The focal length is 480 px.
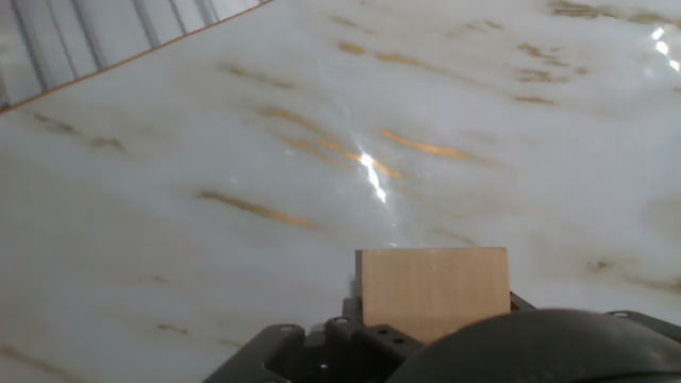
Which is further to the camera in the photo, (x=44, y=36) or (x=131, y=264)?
(x=44, y=36)

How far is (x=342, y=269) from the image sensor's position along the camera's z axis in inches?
13.45

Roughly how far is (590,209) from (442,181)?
0.345 ft

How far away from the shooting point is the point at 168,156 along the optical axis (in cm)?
35.6

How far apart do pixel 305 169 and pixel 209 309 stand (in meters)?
0.120

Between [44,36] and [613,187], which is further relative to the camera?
[44,36]

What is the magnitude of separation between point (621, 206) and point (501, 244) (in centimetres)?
8.9

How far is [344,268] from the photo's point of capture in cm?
34.2

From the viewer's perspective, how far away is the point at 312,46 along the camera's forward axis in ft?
1.196

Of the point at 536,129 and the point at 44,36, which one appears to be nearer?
the point at 536,129

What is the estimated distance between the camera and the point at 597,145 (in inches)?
13.70

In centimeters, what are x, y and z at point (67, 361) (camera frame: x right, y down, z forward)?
(-19.6, 11.7, 33.7)

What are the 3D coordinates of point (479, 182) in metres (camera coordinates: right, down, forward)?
(0.095, -0.008, 0.347)

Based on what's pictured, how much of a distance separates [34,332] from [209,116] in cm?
19.6

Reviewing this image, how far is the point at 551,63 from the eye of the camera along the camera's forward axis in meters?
0.357

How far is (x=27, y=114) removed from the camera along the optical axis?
1.192 ft

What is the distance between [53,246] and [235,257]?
132 mm

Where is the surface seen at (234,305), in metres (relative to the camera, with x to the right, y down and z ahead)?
(-0.080, 0.079, 0.340)

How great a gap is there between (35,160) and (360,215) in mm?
244

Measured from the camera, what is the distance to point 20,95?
0.368 m

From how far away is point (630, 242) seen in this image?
33.9 cm
